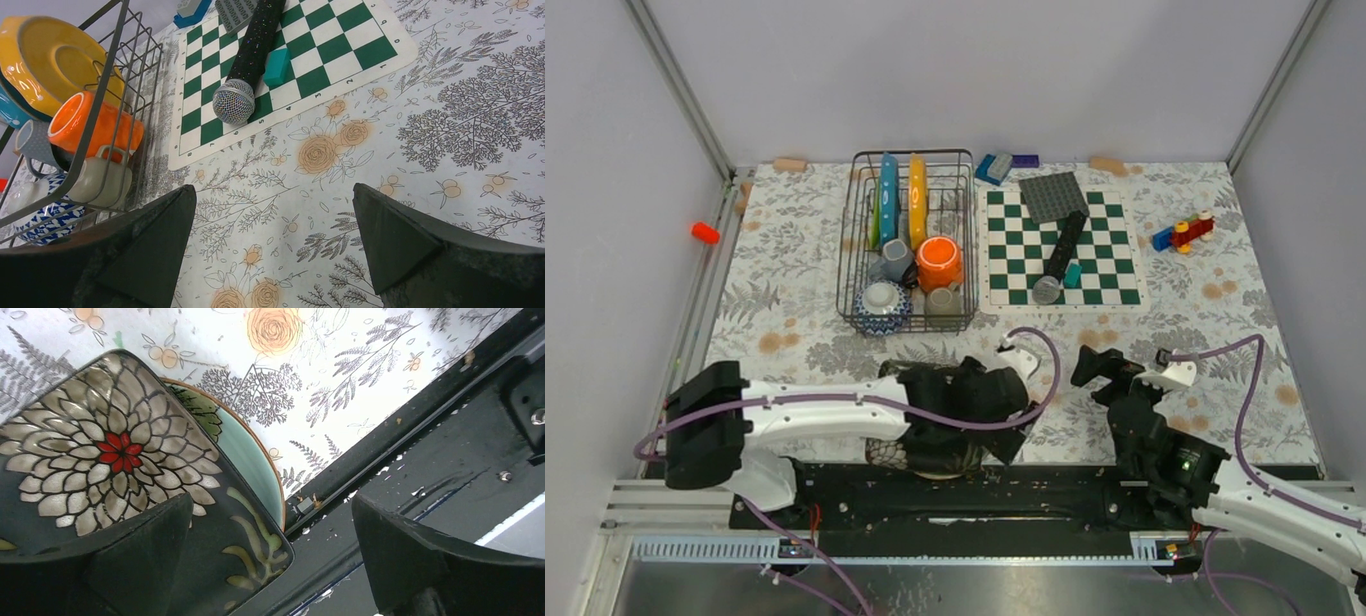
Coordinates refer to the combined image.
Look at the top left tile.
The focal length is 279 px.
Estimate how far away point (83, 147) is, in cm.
29.4
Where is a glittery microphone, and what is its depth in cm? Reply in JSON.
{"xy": [251, 64], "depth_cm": 35.0}
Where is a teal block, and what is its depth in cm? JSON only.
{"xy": [278, 67], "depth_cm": 35.2}
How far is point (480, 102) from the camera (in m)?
0.231
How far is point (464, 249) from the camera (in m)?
0.062
